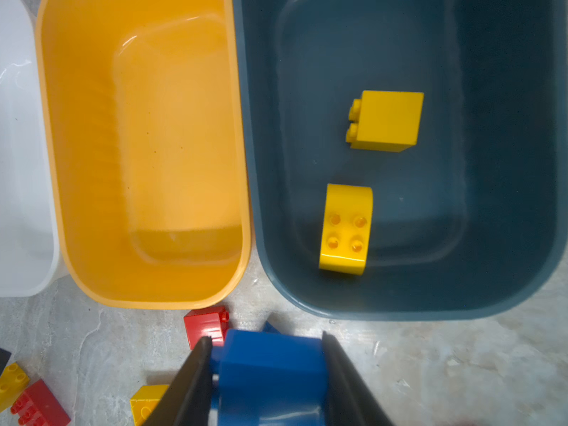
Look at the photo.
Quick one: depth of the blue brick at column 271, row 368? A rough figure will do. Tell me briefly.
About 8 cm from the camera.

Quick one: depth of the dark teal tub at column 519, row 185? A rough figure will do. Tell me briefly.
About 15 cm from the camera.

Quick one: depth of the spot at pixel column 386, row 192? A rough figure will do. Tell me briefly.
About 20 cm from the camera.

Quick one: depth of the spot at pixel column 372, row 26? A rough figure will do. Tell me briefly.
About 19 cm from the camera.

Quick one: depth of the spot at pixel column 271, row 80? A rough figure will do. Tell me briefly.
About 20 cm from the camera.

Quick one: depth of the spot at pixel column 528, row 13? A rough figure will do. Tell me briefly.
About 14 cm from the camera.

How far away does the spot at pixel column 137, row 240 sit from the point where this was shot? A rough figure will do. Tell me briefly.
24 cm.

Find the depth of the spot at pixel column 297, row 31. A rough figure will do. Tell me briefly.
About 20 cm.

